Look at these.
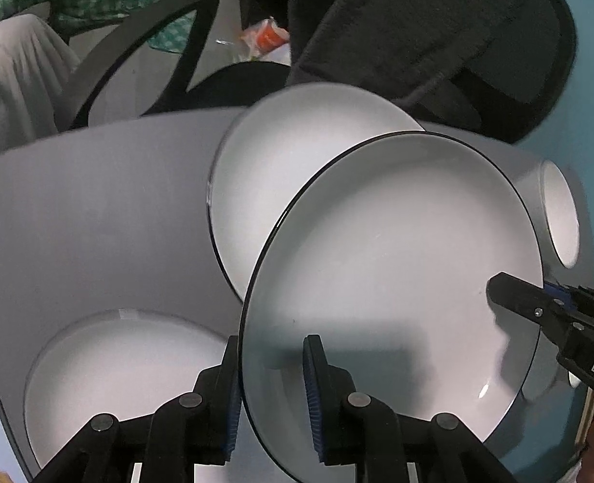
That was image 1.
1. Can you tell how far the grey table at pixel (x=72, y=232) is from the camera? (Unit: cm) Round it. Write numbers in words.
fourteen centimetres
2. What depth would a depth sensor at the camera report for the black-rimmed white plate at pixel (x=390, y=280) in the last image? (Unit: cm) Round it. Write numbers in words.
thirteen centimetres
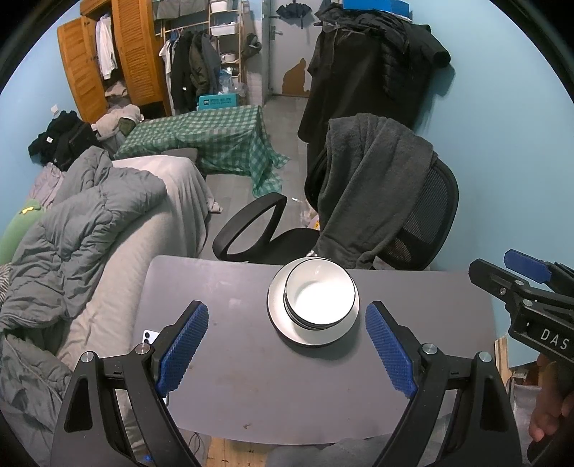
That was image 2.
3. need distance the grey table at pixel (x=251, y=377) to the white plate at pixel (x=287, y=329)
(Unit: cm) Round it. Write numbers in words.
twelve centimetres
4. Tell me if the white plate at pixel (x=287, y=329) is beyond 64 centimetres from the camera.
no
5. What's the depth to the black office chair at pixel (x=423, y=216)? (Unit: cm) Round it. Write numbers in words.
forty-nine centimetres
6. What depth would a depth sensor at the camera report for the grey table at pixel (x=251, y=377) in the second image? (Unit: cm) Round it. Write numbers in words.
thirty-four centimetres
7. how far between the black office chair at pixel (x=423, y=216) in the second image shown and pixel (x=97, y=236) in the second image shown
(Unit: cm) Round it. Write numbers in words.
one hundred nine centimetres
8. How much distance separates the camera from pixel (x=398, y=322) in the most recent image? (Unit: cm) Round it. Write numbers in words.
forty centimetres
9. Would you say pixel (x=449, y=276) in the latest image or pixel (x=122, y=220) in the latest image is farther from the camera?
pixel (x=122, y=220) in the latest image
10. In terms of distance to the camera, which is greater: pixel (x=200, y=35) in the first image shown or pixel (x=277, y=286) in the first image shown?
pixel (x=200, y=35) in the first image shown
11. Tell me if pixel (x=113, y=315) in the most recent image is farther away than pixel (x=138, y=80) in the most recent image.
no
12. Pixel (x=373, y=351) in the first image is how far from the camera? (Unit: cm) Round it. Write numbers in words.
thirteen centimetres
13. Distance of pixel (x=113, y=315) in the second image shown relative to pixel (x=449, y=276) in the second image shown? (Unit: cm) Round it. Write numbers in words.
one hundred eight centimetres
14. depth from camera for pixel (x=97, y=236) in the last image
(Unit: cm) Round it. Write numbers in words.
sixty-two centimetres
